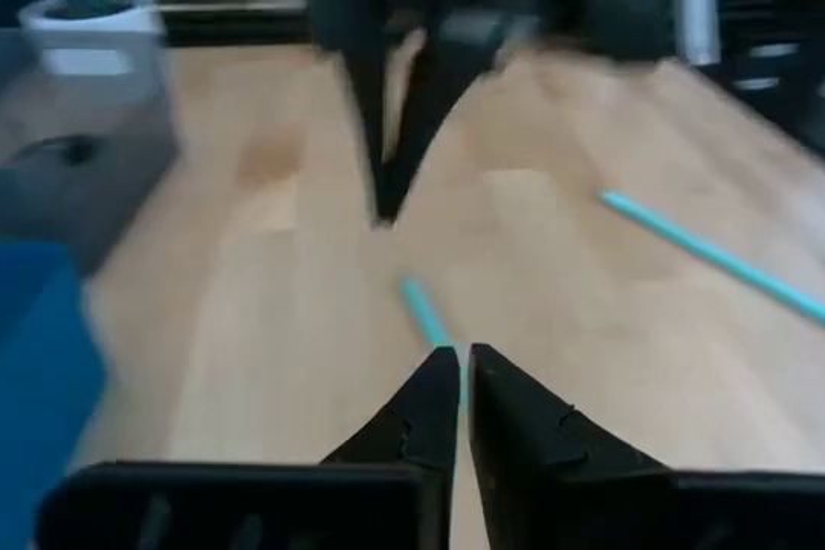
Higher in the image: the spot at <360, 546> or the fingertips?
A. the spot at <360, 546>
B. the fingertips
B.
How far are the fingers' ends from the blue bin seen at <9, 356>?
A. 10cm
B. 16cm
B.
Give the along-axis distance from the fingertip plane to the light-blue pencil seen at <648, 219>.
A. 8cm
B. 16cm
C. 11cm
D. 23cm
D.
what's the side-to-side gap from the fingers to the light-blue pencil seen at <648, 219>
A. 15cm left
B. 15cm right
B.
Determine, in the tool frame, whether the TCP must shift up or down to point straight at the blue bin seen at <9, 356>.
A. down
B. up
A.
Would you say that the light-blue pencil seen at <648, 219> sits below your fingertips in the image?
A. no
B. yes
A.
